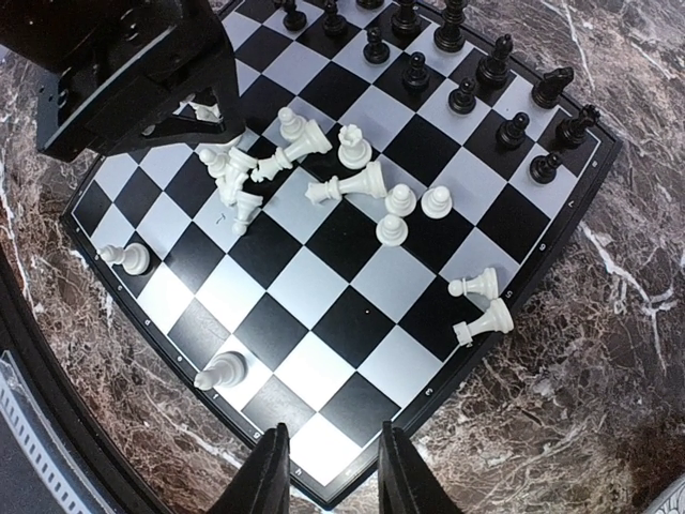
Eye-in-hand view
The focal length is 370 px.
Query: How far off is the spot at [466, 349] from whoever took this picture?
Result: 0.174 meters
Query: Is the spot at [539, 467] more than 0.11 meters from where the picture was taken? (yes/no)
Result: yes
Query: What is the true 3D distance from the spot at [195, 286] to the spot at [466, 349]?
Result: 0.152 meters
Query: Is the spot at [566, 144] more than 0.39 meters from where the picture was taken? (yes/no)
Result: no
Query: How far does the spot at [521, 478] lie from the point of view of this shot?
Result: 0.174 meters
